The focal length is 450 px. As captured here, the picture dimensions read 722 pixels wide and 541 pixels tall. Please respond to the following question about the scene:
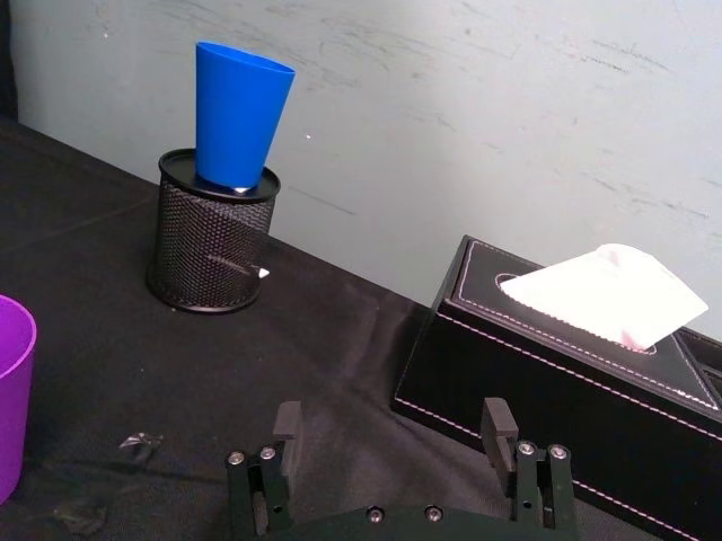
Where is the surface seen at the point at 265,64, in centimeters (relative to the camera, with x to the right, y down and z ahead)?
(-6.6, -14.4, 30.8)

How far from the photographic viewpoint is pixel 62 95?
822 mm

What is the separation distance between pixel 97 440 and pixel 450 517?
0.200 m

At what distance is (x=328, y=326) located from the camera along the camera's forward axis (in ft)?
1.191

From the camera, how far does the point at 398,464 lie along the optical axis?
267 mm

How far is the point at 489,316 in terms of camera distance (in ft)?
0.847

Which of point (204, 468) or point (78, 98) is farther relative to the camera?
point (78, 98)

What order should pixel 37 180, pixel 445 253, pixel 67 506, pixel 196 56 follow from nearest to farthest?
pixel 67 506
pixel 196 56
pixel 37 180
pixel 445 253

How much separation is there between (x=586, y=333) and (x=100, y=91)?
0.874m

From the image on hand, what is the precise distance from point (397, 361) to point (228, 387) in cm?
13.3

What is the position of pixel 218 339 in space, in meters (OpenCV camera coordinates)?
(-0.100, 0.049, 0.314)

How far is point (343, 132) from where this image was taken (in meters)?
0.667

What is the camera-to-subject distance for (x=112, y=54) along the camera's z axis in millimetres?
755

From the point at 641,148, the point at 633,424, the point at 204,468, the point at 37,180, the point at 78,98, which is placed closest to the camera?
the point at 204,468

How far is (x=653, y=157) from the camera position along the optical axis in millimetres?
544

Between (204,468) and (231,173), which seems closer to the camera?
(204,468)

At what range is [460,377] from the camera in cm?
27.5

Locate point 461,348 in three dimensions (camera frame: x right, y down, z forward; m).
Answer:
(0.061, 0.047, 0.267)

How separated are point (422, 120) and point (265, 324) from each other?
0.410 meters

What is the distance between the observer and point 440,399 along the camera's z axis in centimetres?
28.7

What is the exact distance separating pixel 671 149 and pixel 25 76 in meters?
1.081

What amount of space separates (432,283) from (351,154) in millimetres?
238

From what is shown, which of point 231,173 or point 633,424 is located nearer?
point 633,424
